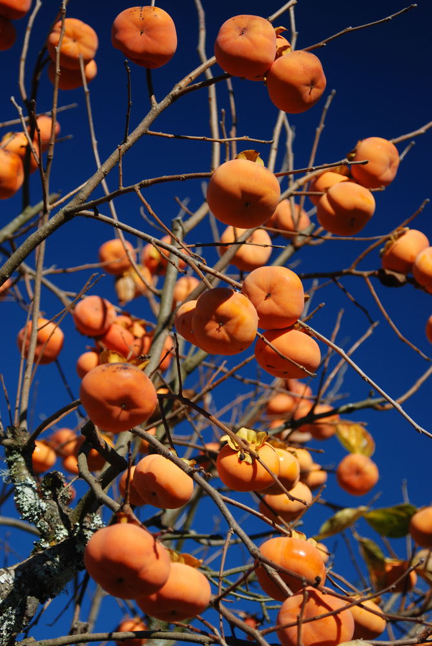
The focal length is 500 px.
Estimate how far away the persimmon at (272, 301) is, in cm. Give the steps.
Edges: (272, 266), (272, 329)
Actual size ≈ 19.0 cm
Size in the image = 329 - 266 = 63 px
Depth = focal length * actual size / size in the image = 500 * 19.0 / 63 = 150.8 cm
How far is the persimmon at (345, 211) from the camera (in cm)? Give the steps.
Edges: (317, 208), (375, 208)
Actual size ≈ 26.6 cm
Size in the image = 375 - 317 = 58 px
Depth = focal length * actual size / size in the image = 500 * 26.6 / 58 = 229.3 cm
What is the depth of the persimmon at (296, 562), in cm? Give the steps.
Edges: (255, 569), (325, 569)
Actual size ≈ 19.2 cm
Size in the image = 325 - 255 = 70 px
Depth = focal length * actual size / size in the image = 500 * 19.2 / 70 = 137.1 cm
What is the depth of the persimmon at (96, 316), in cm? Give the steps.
Edges: (72, 314), (116, 314)
Actual size ≈ 25.7 cm
Size in the image = 116 - 72 = 44 px
Depth = focal length * actual size / size in the image = 500 * 25.7 / 44 = 292.0 cm
